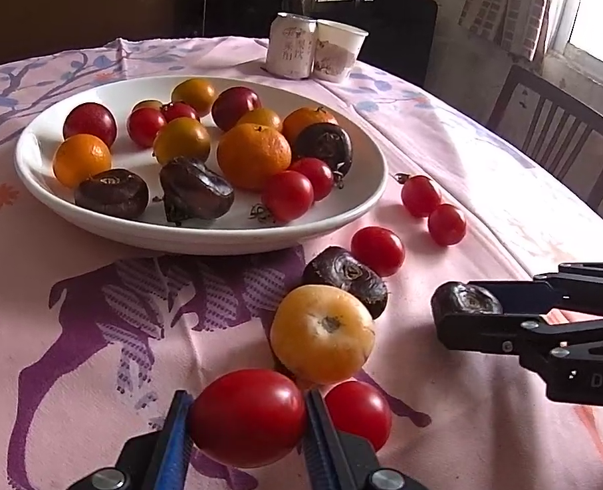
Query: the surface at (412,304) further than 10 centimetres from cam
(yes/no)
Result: Yes
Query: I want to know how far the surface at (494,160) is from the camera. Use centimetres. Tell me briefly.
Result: In camera coordinates, the surface at (494,160) has a depth of 44.9 centimetres.
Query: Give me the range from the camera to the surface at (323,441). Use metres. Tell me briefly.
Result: From where the picture was taken, the surface at (323,441) is about 0.088 metres away.
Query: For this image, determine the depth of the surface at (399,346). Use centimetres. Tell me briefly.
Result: Looking through the camera, the surface at (399,346) is about 20.1 centimetres away.
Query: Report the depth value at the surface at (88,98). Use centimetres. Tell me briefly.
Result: Looking through the camera, the surface at (88,98) is about 29.7 centimetres away.
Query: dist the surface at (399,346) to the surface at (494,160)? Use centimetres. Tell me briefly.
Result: A string stretched from the surface at (399,346) to the surface at (494,160) would measure 34.6 centimetres.
